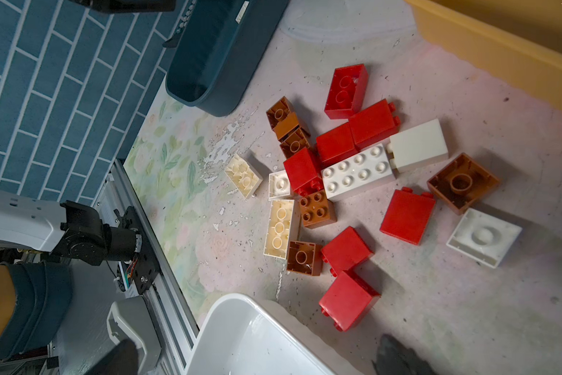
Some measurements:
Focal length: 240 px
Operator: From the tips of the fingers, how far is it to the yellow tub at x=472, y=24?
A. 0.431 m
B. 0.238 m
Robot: B
